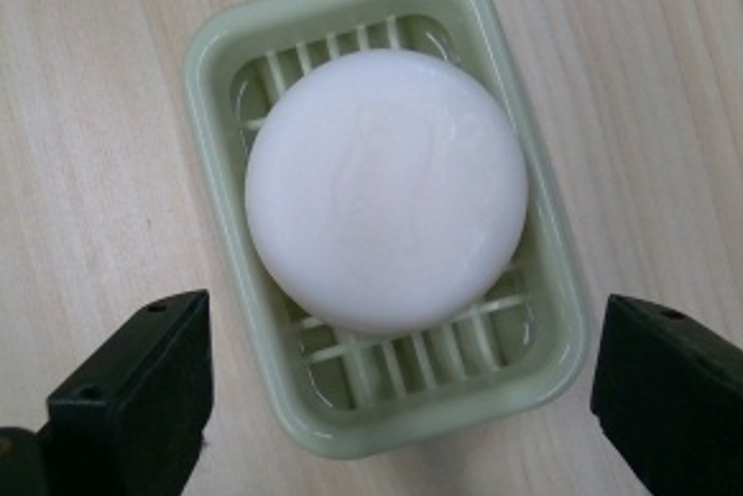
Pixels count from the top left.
What's the camera's distance to the round white soap bar?
Answer:
Approx. 12.2 centimeters
How far should the jaws open to grab the round white soap bar?
Answer:
Approx. 6.3 centimeters
What is the distance between the pale green slatted soap dish at pixel (555, 323) and the round white soap bar at pixel (384, 190), measured point to point?
Answer:
Approx. 5.8 centimeters
